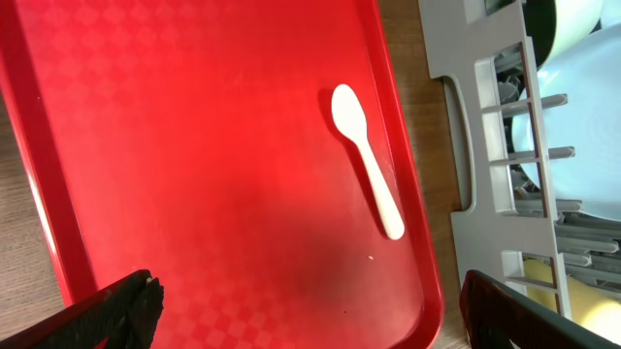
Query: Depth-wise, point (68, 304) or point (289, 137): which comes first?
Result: point (68, 304)
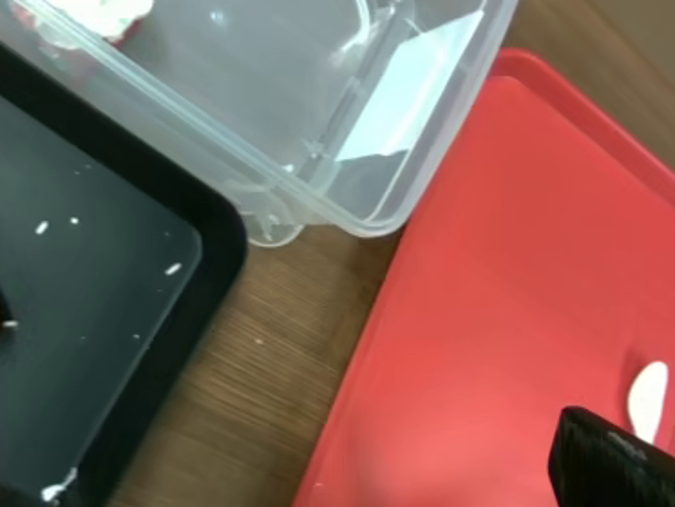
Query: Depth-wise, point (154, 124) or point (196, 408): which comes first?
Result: point (154, 124)
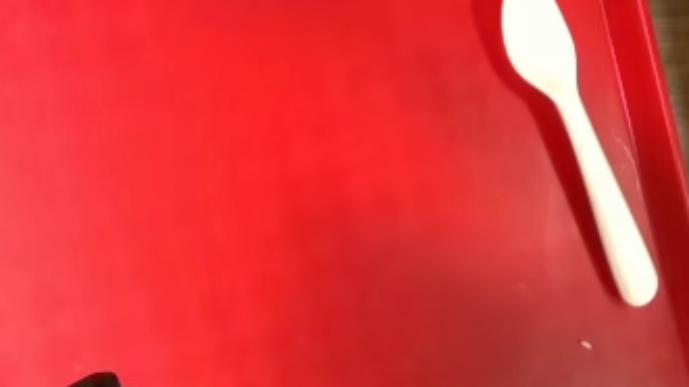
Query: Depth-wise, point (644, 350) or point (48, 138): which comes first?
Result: point (48, 138)
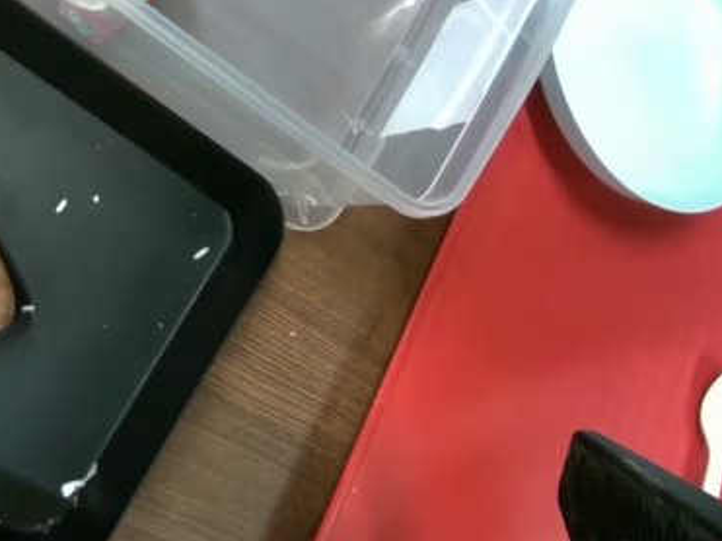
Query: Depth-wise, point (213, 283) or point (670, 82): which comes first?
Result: point (213, 283)
